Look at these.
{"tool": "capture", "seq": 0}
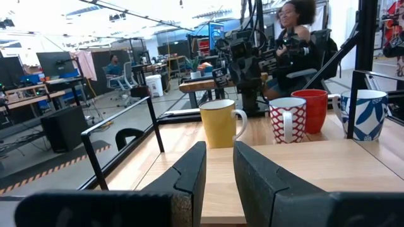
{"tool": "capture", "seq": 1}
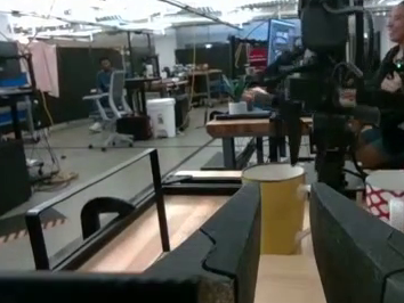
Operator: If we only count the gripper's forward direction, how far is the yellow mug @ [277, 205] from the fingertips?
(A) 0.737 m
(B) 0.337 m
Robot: (B) 0.337 m
